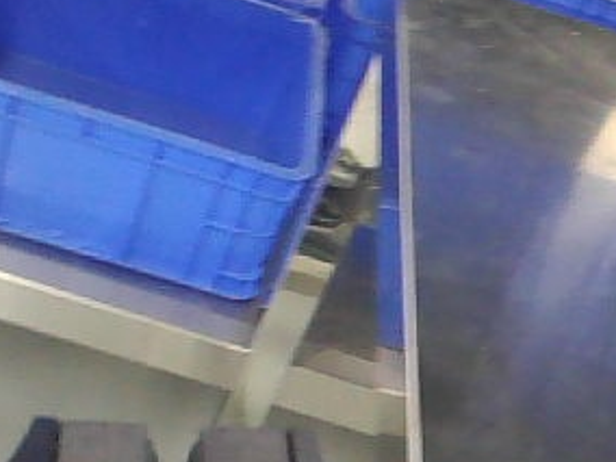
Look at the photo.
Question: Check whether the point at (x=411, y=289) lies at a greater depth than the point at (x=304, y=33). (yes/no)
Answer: No

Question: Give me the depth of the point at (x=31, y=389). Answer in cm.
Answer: The point at (x=31, y=389) appears at a camera distance of 130.3 centimeters.

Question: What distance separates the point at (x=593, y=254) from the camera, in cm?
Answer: The camera sees the point at (x=593, y=254) at a depth of 52.5 centimeters.

